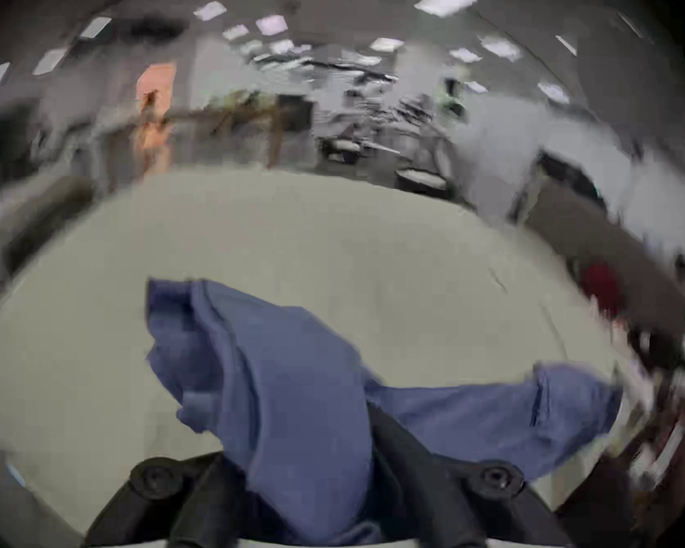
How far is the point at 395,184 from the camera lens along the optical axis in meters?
2.669

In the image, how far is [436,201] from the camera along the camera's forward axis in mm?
1008

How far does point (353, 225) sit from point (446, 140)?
2.360 metres

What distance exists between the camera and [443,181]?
2.320m

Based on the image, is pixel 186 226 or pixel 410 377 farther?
pixel 186 226

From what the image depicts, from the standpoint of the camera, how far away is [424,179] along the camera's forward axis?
2305 mm

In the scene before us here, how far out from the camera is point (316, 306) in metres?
0.342

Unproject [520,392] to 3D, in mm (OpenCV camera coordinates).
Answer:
(254, 162, 239)

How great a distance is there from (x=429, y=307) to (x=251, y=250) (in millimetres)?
348

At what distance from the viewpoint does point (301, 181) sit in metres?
0.877

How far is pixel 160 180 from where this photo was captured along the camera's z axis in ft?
2.611

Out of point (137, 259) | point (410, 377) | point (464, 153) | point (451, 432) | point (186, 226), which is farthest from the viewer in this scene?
point (464, 153)

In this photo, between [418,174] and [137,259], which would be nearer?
[137,259]

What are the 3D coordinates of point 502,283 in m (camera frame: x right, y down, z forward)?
(0.395, 0.021, 0.492)

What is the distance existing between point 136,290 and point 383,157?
11.277 ft

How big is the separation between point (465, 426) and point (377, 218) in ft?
1.898

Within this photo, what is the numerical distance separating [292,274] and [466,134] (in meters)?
3.988

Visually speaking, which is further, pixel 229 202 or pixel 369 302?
pixel 229 202

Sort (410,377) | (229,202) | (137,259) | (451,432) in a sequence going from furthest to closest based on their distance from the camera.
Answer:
1. (229,202)
2. (137,259)
3. (410,377)
4. (451,432)

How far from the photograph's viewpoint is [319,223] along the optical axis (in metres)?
0.573

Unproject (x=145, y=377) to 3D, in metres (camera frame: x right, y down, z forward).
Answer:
(-0.240, 0.127, 0.199)

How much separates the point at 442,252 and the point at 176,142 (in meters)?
7.560

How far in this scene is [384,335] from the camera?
31.4 centimetres
